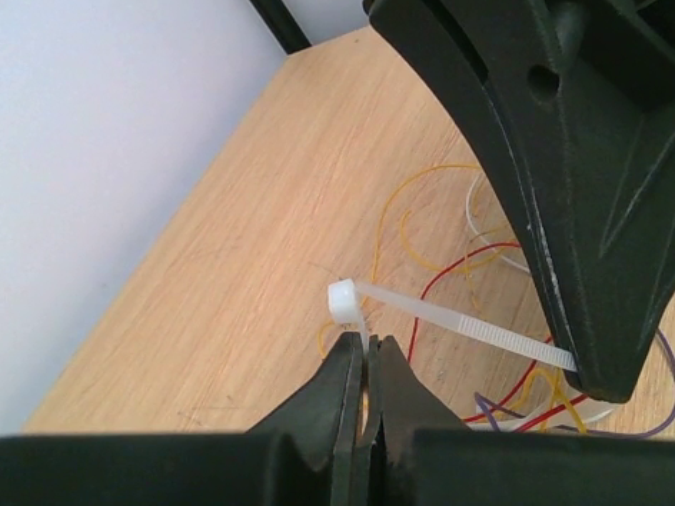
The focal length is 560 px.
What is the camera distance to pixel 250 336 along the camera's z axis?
1.440ft

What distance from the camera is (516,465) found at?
0.032 metres

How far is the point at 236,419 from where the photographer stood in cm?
38.5

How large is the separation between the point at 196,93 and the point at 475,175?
19.16 inches

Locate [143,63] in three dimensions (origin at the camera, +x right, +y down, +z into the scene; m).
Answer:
(-0.239, -0.233, 0.714)

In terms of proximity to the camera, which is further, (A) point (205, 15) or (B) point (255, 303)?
(A) point (205, 15)

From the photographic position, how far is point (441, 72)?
15.1 centimetres

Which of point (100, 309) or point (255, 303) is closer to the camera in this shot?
point (255, 303)

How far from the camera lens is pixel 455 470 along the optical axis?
1.25 inches

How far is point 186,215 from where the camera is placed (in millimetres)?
661

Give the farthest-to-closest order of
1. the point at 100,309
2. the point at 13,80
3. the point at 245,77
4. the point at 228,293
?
the point at 245,77 → the point at 100,309 → the point at 13,80 → the point at 228,293

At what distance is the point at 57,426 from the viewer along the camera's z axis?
1.683 feet

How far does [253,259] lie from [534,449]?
1.601 ft

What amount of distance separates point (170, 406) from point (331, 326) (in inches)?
5.87

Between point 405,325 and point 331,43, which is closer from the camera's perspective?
point 405,325

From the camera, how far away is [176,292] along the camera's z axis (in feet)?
1.814

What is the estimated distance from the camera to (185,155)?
2.473 ft

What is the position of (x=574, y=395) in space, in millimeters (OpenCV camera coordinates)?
(113, 68, 257)

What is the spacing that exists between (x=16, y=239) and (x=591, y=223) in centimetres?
60.6

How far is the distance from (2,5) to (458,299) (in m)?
0.562

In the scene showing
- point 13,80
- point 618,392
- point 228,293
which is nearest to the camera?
point 618,392

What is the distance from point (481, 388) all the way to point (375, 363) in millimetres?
195

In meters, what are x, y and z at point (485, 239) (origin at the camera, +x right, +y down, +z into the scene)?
(0.097, -0.009, 0.364)
